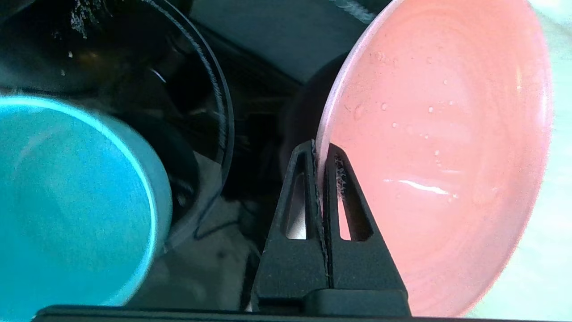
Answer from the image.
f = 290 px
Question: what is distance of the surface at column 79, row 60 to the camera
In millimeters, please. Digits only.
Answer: 173

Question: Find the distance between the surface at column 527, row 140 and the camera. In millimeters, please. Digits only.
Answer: 213

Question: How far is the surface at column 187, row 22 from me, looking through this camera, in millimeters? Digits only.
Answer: 179

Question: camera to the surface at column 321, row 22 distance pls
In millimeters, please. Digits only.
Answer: 187

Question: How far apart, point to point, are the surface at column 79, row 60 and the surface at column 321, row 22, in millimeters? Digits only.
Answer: 152

